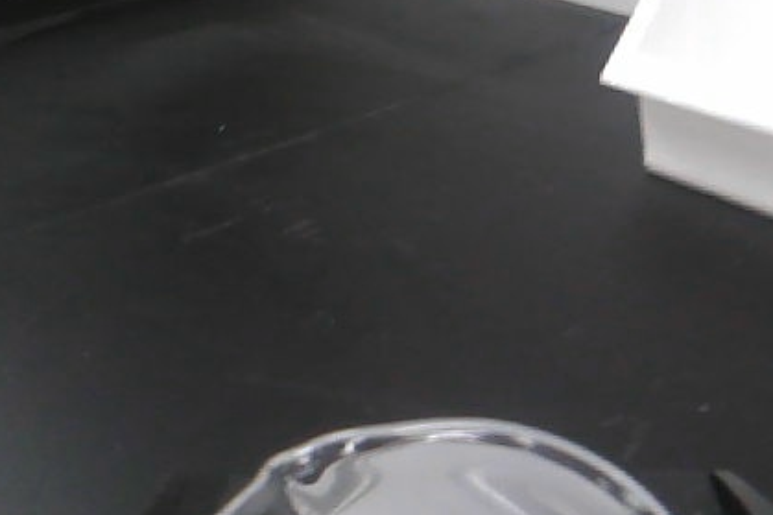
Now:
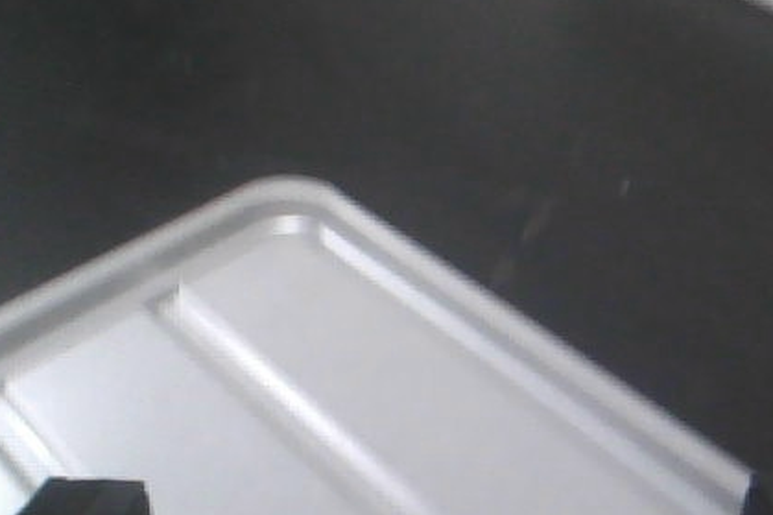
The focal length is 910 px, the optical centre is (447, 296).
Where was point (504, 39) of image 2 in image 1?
[584, 276]
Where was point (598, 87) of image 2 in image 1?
[668, 314]
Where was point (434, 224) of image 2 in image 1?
hidden
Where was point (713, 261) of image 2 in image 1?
out of view
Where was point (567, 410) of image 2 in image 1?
out of view
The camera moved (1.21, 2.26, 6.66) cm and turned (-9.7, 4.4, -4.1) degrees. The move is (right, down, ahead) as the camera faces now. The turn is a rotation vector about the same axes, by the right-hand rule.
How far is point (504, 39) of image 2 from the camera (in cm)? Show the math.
In image 1: (584, 276)
Lens distortion: small
Corrected for the turn = (584, 276) rotated by (9.7, -4.4, 4.1) degrees = (522, 128)
Shift in y = 128 - 39 = 89 px
Pixels from centre = 128 - 296 = -168 px
Depth = (focal length × move down - pixels from centre × move ahead) / shift = (910 × 2.26 - (-168) × 6.66) / 89 = (2056.6 - (-1118.88)) / 89 = 3175.48 / 89 = 35.7 cm
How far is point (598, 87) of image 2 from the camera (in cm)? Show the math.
In image 1: (668, 314)
Lens distortion: small
Corrected for the turn = (668, 314) rotated by (9.7, -4.4, 4.1) degrees = (601, 173)
Shift in y = 173 - 87 = 86 px
Pixels from centre = 173 - 296 = -123 px
Depth = (focal length × move down - pixels from centre × move ahead) / shift = (910 × 2.26 - (-123) × 6.66) / 86 = (2056.6 - (-819.18)) / 86 = 2875.78 / 86 = 33.4 cm
